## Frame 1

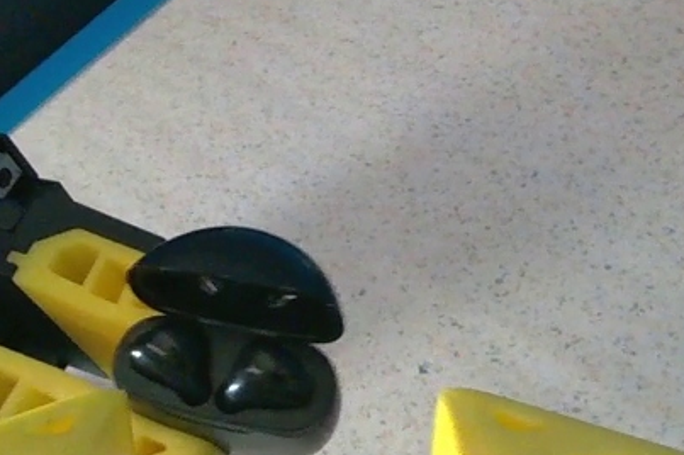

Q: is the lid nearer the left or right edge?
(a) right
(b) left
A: (b) left
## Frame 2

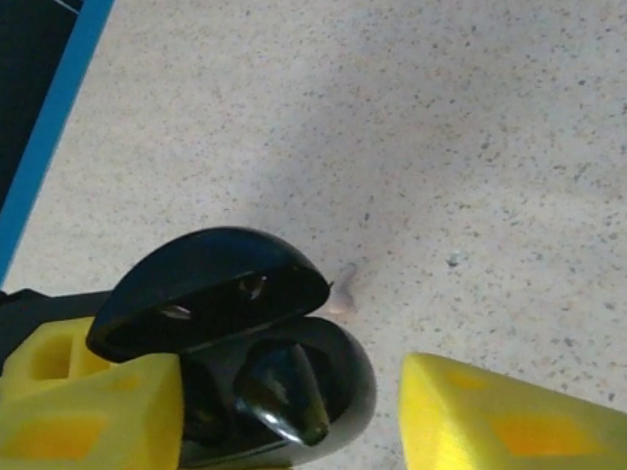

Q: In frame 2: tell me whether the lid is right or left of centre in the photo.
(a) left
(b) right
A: (a) left
